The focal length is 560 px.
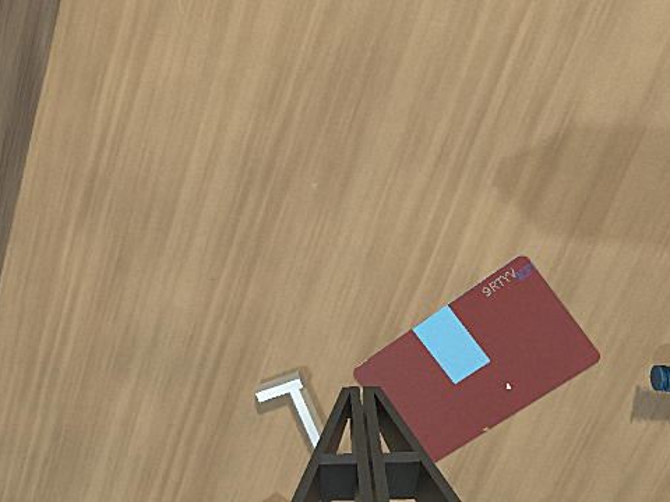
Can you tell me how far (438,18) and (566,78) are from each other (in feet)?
0.17

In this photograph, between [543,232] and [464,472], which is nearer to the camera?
[543,232]

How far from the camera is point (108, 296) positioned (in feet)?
0.79

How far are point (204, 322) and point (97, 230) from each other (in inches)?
2.38

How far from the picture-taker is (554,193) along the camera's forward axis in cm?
21.3

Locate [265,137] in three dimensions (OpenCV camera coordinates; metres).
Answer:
(-0.028, -0.045, 0.221)

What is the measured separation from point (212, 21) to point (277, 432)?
0.17 metres

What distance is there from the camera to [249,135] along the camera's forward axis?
221 mm

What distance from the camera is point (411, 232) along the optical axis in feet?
0.73

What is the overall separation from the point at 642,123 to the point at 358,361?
0.467 ft

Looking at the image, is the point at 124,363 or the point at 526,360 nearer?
the point at 526,360

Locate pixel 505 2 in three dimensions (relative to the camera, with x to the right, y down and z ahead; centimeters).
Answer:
(6.2, -9.0, 20.2)

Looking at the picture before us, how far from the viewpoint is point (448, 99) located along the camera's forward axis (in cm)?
21.0

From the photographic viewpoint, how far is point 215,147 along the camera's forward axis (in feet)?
0.73

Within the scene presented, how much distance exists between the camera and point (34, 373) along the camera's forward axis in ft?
0.83

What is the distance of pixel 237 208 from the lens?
22.7 cm
